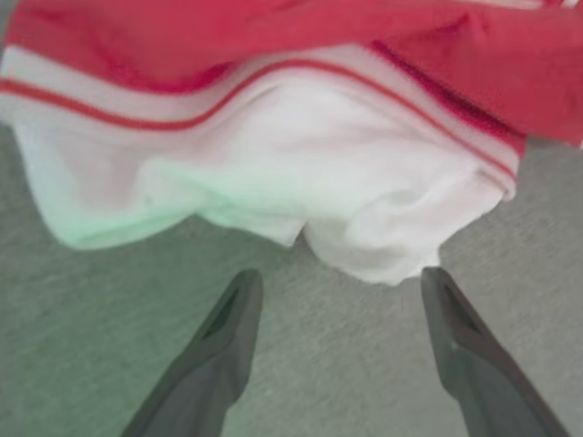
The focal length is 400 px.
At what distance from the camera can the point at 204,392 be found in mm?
72

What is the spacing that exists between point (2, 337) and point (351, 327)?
10.0 centimetres

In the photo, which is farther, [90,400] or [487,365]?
[90,400]

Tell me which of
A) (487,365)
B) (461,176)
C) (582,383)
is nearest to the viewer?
(487,365)

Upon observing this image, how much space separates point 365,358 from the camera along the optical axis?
14.0 centimetres

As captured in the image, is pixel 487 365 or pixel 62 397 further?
pixel 62 397

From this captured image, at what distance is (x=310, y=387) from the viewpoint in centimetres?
13.5

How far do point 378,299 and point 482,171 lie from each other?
0.187ft

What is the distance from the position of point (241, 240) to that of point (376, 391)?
0.072m

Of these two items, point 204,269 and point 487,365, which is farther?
point 204,269

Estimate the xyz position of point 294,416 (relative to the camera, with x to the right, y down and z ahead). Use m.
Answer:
(0.001, 0.065, 0.133)

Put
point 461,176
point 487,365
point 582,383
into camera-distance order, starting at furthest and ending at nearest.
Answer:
point 582,383
point 461,176
point 487,365

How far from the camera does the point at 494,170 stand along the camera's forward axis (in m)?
0.120

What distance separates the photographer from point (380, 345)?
14.2cm

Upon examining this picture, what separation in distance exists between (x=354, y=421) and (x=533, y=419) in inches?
3.60

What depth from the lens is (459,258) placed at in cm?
15.1

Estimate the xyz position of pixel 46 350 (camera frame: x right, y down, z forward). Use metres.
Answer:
(-0.067, 0.036, 0.118)

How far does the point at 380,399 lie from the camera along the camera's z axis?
141mm

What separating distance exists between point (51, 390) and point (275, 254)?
0.072 meters

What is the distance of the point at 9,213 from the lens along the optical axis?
11.9 cm

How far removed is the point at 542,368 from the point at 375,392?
0.084m

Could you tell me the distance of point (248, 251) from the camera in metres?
0.131

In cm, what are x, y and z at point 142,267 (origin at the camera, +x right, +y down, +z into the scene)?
(-4.3, 1.4, 12.5)
